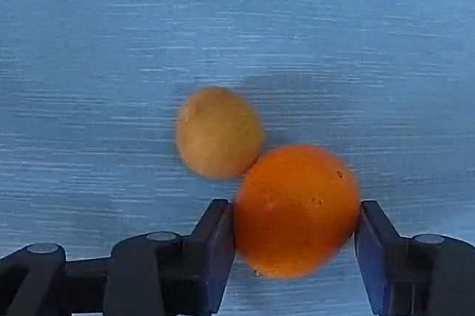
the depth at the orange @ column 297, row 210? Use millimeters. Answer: Roughly 134 mm from the viewpoint.
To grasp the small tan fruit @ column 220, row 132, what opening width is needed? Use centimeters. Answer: Probably around 2.7 cm.
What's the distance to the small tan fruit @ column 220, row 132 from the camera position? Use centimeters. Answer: Maybe 15.9 cm.
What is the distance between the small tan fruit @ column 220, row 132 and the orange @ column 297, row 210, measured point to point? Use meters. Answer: Approximately 0.038 m.
